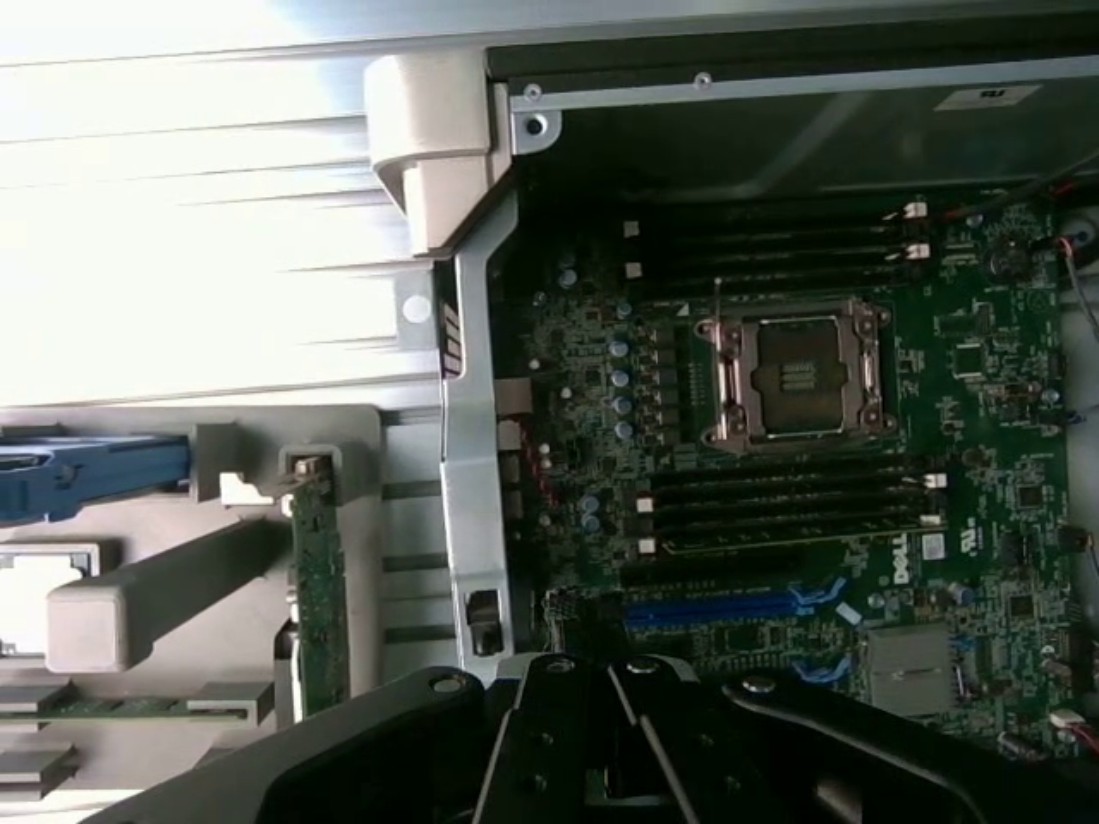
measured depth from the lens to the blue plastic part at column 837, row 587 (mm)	338
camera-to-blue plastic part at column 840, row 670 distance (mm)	344
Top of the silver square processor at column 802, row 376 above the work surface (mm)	20
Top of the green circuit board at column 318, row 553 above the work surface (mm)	76
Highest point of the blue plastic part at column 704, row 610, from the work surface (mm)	19
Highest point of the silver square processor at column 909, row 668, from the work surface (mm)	17
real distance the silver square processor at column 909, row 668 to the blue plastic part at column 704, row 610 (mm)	111
